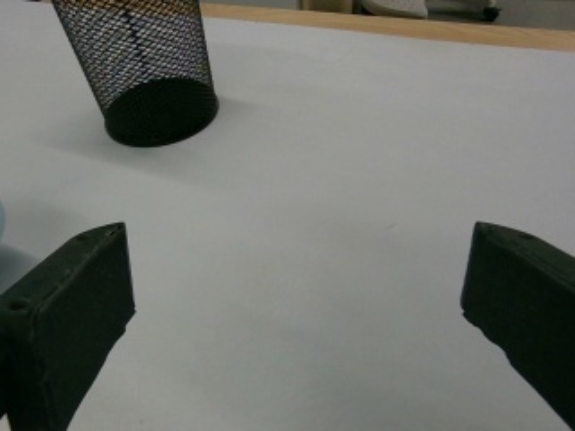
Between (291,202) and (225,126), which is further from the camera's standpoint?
(225,126)

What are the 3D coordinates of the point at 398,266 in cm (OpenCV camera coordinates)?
(5.0, 2.3, 18.0)

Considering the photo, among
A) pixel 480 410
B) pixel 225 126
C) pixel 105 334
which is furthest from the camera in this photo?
pixel 225 126

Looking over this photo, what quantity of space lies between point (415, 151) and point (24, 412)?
223 mm

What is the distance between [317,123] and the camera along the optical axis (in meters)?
0.26

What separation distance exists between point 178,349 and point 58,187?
14.1 cm

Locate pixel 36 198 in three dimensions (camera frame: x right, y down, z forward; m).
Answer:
(-0.150, -0.010, 0.224)

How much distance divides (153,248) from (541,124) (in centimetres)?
24.0

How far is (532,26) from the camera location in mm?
1753

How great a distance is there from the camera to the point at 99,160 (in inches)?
9.67

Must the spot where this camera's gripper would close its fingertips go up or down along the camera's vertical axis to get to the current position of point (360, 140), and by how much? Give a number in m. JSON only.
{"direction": "up", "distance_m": 0.053}

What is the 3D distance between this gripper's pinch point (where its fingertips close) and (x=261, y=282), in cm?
7.0

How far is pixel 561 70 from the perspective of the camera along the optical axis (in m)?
0.29

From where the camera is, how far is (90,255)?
7.3 centimetres

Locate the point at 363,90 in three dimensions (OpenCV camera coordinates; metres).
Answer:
(0.055, -0.091, 0.288)

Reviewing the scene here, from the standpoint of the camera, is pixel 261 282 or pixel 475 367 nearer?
pixel 475 367

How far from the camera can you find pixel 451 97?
275 millimetres

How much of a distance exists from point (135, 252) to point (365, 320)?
11.5 centimetres

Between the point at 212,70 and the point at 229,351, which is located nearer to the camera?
the point at 229,351

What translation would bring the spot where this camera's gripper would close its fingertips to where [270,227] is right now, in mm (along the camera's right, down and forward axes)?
(-11, 0, 87)

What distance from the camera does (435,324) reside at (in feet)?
0.52

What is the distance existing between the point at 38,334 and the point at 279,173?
0.18 meters

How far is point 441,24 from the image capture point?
410 millimetres

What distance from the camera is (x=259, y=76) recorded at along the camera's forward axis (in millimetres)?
312

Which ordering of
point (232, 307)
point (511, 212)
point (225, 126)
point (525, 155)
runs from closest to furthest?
point (232, 307) → point (511, 212) → point (525, 155) → point (225, 126)

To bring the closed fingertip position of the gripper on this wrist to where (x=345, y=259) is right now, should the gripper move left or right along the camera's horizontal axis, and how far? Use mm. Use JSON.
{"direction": "right", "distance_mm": 25}

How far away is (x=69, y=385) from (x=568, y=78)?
0.34 m
